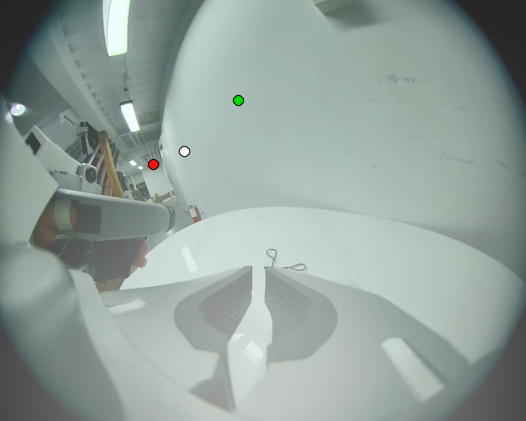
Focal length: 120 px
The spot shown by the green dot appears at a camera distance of 0.403 metres.
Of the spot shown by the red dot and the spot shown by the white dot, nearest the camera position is the spot shown by the white dot.
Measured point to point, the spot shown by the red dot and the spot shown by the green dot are 5.415 metres apart.
